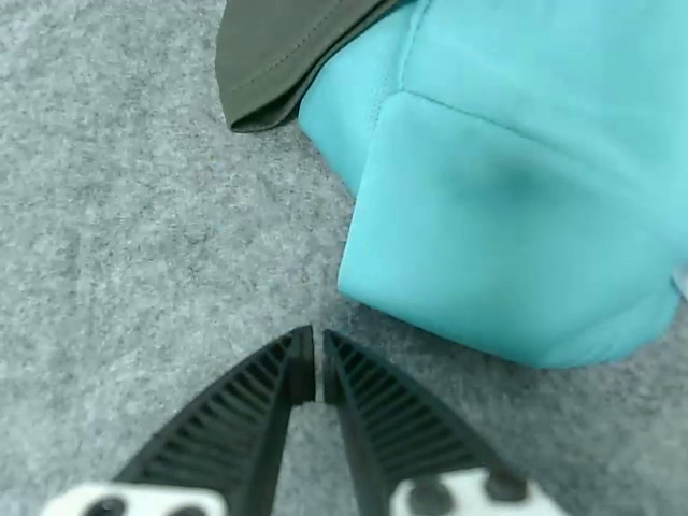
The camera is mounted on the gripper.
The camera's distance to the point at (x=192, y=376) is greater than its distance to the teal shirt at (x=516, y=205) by 0.034 meters.
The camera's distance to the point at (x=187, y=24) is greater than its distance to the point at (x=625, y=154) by 0.078 meters.
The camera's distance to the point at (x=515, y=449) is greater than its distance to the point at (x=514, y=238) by 0.024 meters.
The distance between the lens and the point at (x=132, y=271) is 0.163 meters.
